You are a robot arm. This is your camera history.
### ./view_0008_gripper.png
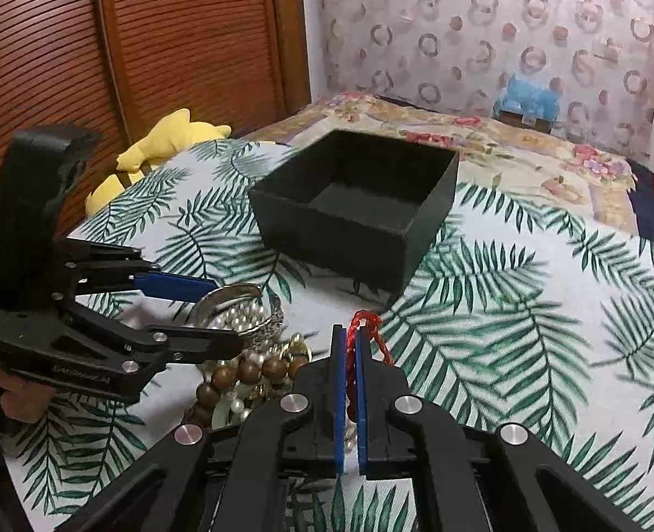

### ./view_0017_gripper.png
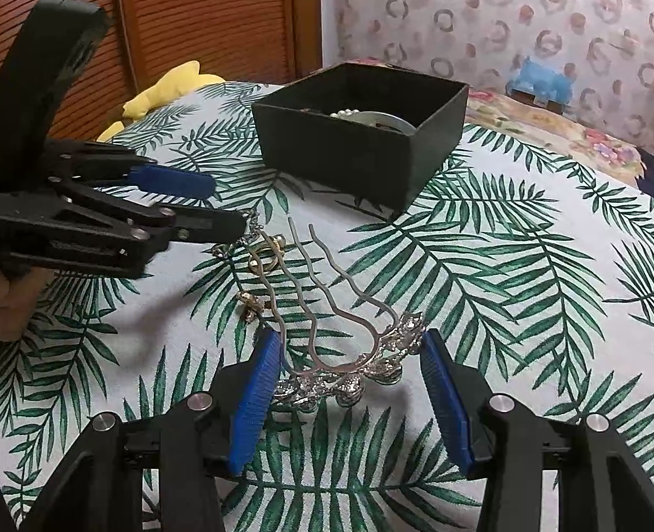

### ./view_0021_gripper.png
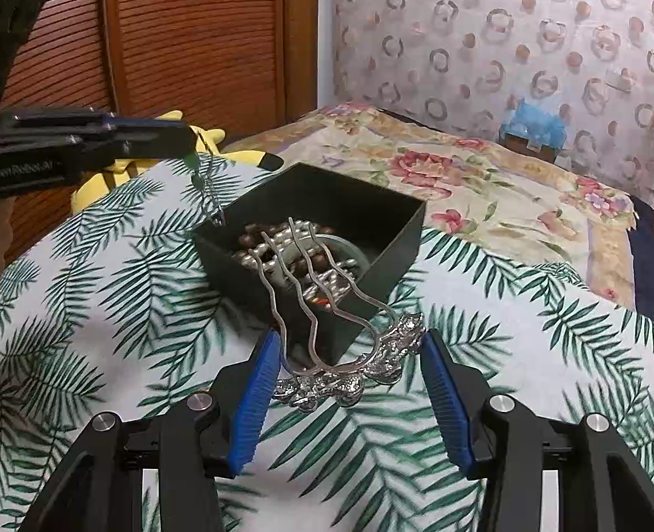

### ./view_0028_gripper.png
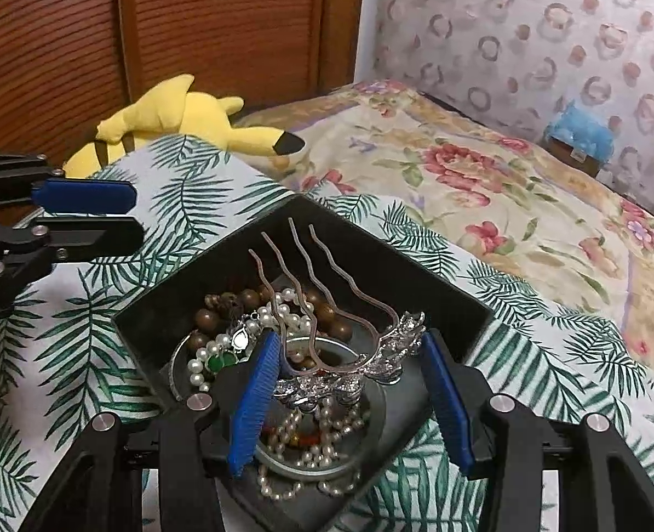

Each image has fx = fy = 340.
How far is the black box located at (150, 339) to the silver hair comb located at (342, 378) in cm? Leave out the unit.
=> 10.5
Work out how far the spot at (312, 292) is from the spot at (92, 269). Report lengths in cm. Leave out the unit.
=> 18.7
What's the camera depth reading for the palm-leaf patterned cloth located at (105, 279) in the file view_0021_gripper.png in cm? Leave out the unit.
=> 28.0
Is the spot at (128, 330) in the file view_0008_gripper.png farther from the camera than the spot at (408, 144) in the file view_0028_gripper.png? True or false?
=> False
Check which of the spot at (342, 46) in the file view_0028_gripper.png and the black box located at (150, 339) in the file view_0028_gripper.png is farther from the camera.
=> spot at (342, 46) in the file view_0028_gripper.png
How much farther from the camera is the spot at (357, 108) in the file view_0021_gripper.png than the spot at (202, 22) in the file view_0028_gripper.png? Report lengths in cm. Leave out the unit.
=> 65.2
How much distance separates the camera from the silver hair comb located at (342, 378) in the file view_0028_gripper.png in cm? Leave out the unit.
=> 12.1
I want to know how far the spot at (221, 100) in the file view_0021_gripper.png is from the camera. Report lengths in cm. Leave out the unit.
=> 107.5
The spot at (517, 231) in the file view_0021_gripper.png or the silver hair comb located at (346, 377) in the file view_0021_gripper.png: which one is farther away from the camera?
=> spot at (517, 231) in the file view_0021_gripper.png
